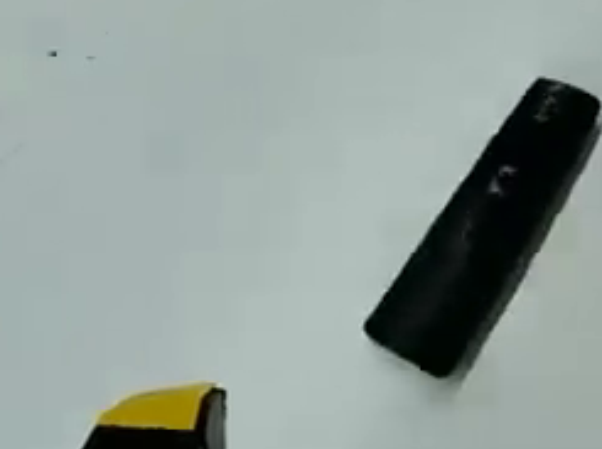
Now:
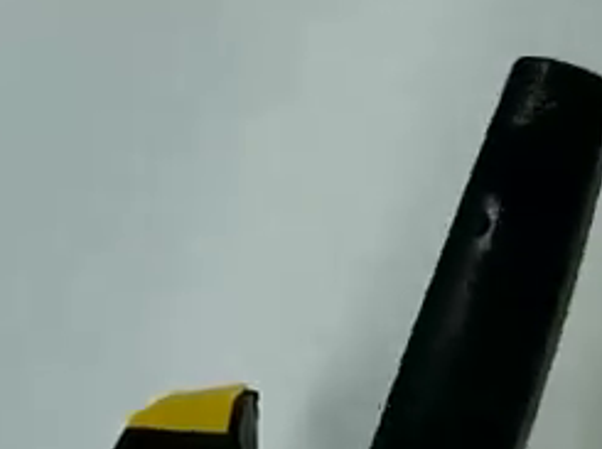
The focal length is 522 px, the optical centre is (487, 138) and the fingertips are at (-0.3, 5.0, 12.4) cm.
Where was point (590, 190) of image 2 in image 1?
[574, 169]
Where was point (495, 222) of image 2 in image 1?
[507, 176]
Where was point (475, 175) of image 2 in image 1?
[487, 153]
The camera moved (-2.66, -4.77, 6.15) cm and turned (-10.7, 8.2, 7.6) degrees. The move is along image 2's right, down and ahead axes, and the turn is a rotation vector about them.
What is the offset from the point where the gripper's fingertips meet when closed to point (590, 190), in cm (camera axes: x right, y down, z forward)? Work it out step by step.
Match in image 1: (574, 169)
Lens distortion: small
Corrected for the turn = (574, 169) rotated by (10.7, -8.2, -7.6) degrees = (496, 65)
Disparity in y = 65 - 190 = -125 px
Pixels from centre = 65 - 138 = -73 px
Depth = (focal length · move down - pixels from centre · move ahead) / disparity = (522 · (-4.77) - (-73) · 6.15) / (-125) = (-2489.94 - (-448.95)) / (-125) = -2040.99 / (-125) = 16.3 cm
Right of the camera = (x - centre x) · depth / focal length = (590 - 487) · 16.3 / 522 = 3.2 cm
Down from the camera = (y - centre y) · depth / focal length = (190 - 138) · 16.3 / 522 = 1.6 cm
From the fingertips = (right, down, depth) - fingertips = (3.2, 1.6, 16.3) - (-0.3, 5.0, 12.4) = (3.5, -3.4, 3.9) cm
Is that point where the fingertips would close? no
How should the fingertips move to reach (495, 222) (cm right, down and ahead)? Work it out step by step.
Match in image 1: (507, 176)
Lens distortion: small
Corrected for the turn = (507, 176) rotated by (10.7, -8.2, -7.6) degrees = (430, 80)
Disparity in y = 80 - 222 = -142 px
Pixels from centre = 80 - 138 = -58 px
Depth = (focal length · move down - pixels from centre · move ahead) / disparity = (522 · (-4.77) - (-58) · 6.15) / (-142) = (-2489.94 - (-356.7)) / (-142) = -2133.24 / (-142) = 15.0 cm
Right of the camera = (x - centre x) · depth / focal length = (495 - 487) · 15.0 / 522 = 0.2 cm
Down from the camera = (y - centre y) · depth / focal length = (222 - 138) · 15.0 / 522 = 2.4 cm
From the fingertips = (right, down, depth) - fingertips = (0.2, 2.4, 15.0) - (-0.3, 5.0, 12.4) = (0.5, -2.6, 2.6) cm
Is that point where the fingertips would close? no
